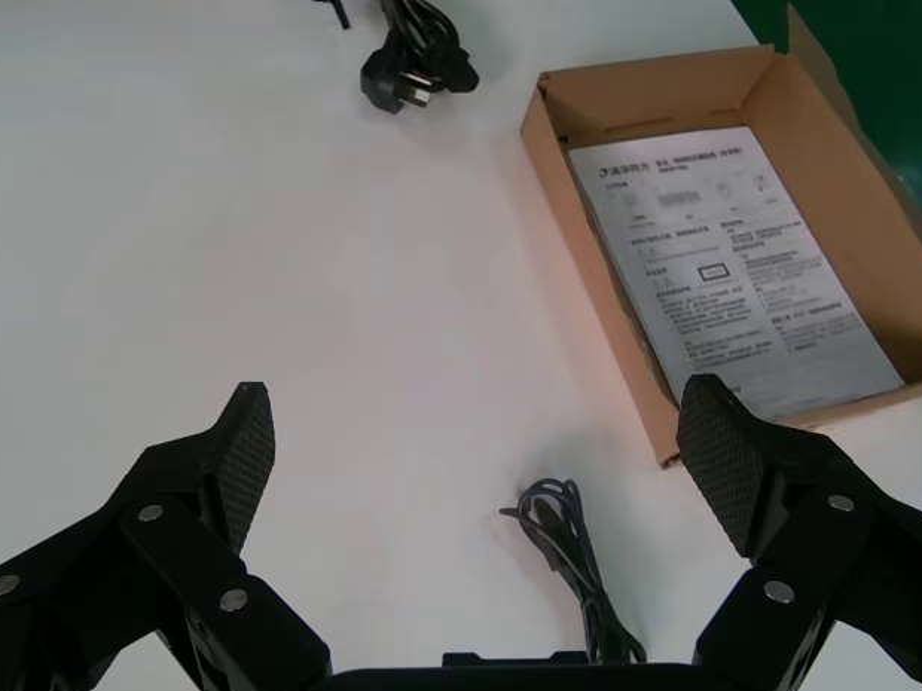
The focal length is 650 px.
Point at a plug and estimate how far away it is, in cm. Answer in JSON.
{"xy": [391, 85], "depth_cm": 39.5}
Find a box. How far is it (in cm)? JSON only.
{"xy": [733, 88], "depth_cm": 45.6}
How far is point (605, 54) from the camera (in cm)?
48.4
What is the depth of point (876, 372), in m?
0.400
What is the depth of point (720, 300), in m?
0.405
